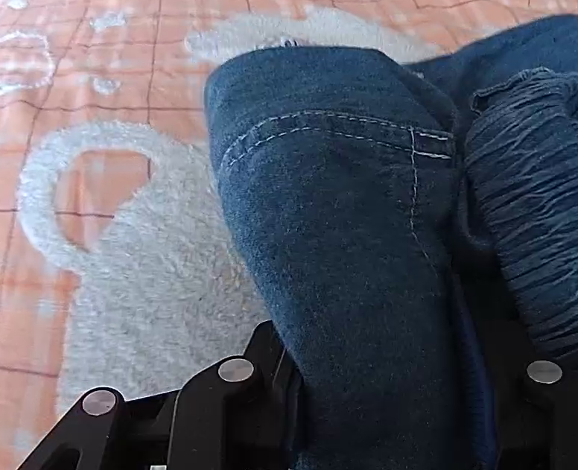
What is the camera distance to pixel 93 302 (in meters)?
0.182

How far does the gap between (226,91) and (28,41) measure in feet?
0.934

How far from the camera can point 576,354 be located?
8.8 cm

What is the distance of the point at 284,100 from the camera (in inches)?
4.68

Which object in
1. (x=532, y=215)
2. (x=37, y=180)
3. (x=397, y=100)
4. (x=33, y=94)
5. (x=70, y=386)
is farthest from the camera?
(x=33, y=94)

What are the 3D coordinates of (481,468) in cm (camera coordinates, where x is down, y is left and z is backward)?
(5.0, -3.7, -8.1)

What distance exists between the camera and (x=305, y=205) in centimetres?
10.1

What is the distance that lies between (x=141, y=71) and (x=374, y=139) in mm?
221

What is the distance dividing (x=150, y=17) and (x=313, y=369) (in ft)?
1.077

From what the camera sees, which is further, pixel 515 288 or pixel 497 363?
pixel 515 288

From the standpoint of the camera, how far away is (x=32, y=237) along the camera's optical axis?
0.655ft

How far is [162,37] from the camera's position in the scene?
306mm

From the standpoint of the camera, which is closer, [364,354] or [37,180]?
[364,354]

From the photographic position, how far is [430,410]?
83 mm

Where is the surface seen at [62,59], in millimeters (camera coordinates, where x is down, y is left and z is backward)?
(-118, 171, -289)

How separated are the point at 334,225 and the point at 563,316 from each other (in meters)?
0.057

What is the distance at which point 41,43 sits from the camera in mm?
303

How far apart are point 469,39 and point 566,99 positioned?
0.242m

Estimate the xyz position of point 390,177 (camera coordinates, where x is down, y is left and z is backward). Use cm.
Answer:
(-1.4, -2.4, -10.8)

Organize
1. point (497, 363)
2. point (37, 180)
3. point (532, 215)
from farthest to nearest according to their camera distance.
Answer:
1. point (37, 180)
2. point (532, 215)
3. point (497, 363)

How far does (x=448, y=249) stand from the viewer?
0.106 metres

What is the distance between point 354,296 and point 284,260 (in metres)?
0.016

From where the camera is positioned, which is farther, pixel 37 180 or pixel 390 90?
pixel 37 180
